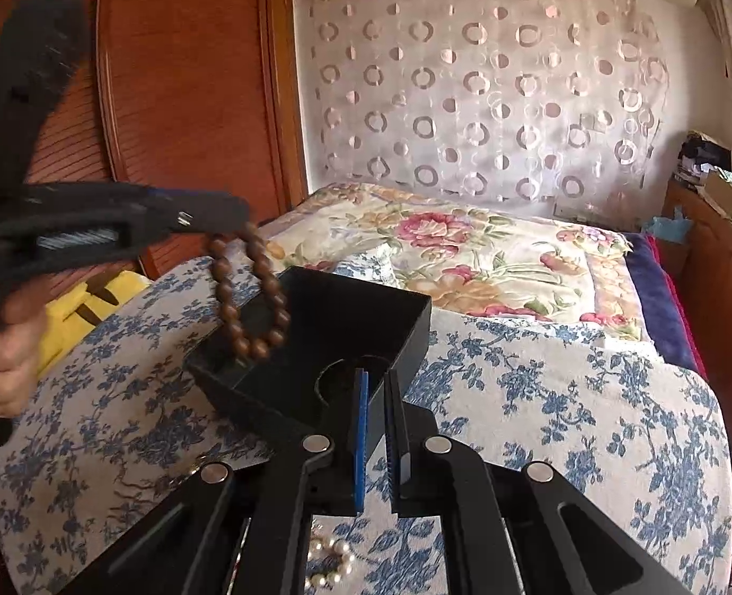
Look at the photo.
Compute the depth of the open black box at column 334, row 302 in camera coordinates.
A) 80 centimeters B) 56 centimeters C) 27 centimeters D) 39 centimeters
C

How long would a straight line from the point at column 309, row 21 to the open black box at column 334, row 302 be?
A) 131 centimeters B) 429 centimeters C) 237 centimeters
C

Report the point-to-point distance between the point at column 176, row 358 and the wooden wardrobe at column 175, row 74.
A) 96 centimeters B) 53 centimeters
A

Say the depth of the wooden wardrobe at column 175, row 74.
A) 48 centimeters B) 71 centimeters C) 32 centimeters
B

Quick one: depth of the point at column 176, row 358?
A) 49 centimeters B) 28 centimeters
B

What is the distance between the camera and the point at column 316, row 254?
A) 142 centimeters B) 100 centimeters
B

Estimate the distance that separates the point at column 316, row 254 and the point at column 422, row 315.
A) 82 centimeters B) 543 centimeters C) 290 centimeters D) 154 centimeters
A

